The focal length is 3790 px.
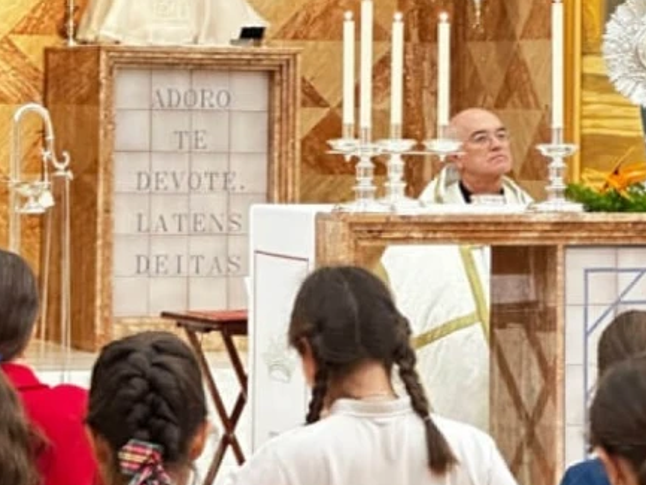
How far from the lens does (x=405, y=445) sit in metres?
7.07

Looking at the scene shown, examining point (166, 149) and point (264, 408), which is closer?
point (264, 408)

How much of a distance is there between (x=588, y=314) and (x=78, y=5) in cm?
1088

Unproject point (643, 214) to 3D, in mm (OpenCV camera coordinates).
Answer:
(989, -87, 11674)

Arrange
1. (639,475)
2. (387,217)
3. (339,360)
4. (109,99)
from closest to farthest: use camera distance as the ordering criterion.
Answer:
1. (639,475)
2. (339,360)
3. (387,217)
4. (109,99)

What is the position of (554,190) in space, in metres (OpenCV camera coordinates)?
(0.72, -0.16, 11.72)

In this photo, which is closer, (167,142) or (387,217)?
(387,217)

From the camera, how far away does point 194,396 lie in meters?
6.01

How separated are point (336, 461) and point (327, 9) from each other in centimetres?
1620

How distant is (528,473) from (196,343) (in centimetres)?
438

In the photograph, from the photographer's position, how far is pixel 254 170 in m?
21.4

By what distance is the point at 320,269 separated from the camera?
7324mm

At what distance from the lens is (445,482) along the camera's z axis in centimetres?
707

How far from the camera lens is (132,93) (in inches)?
823

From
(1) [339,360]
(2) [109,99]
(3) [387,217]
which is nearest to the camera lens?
(1) [339,360]

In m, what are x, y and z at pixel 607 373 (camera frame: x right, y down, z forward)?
(0.45, 0.21, 6.03)

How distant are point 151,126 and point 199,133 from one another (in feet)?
1.00

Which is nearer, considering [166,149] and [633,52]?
[633,52]

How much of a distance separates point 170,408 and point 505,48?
1603 cm

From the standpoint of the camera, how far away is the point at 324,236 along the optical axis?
11.6 metres

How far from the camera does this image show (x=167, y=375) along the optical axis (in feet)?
19.7

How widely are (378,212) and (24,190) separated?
6248 millimetres

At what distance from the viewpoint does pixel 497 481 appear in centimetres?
714
